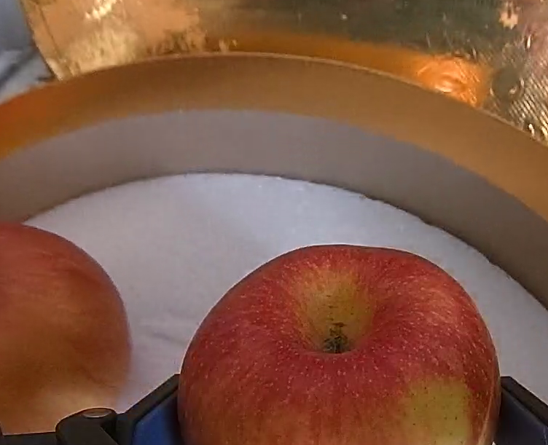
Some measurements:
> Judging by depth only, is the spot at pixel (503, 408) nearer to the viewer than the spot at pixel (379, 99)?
yes
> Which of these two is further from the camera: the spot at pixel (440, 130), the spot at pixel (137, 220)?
spot at pixel (137, 220)
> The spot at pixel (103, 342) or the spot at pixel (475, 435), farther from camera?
spot at pixel (103, 342)
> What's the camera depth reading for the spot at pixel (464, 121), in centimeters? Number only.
19.8
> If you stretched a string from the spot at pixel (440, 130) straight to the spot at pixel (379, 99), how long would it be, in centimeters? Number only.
2.8
